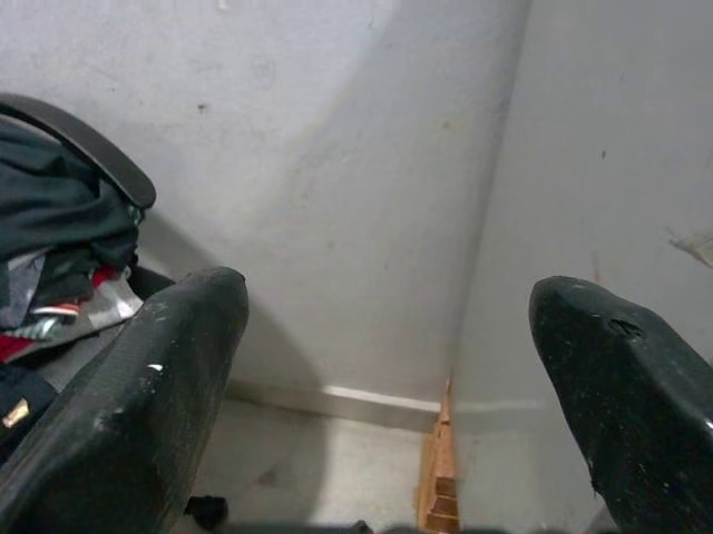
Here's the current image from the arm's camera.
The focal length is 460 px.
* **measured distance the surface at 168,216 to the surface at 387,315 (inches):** 15.9
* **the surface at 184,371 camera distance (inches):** 2.7
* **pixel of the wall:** 333,166
